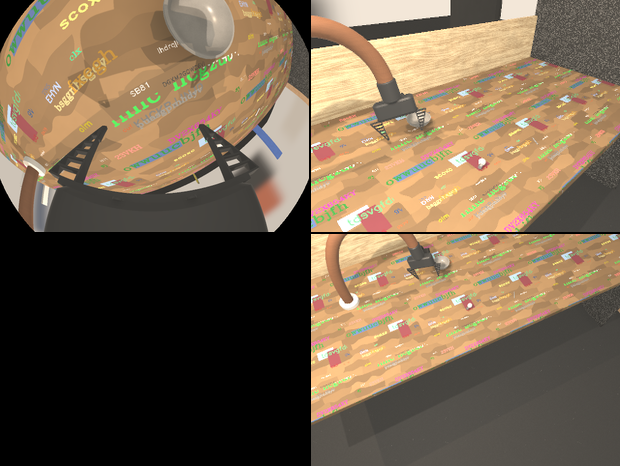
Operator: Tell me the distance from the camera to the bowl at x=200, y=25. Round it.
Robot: 0.08 m
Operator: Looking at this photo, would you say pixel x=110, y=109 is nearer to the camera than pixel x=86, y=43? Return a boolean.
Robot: False
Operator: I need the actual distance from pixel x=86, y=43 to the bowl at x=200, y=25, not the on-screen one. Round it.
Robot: 0.13 m
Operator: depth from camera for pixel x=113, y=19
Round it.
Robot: 0.06 m
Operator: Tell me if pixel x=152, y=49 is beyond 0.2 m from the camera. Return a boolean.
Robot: False
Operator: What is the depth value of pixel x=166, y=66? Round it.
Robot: 0.11 m
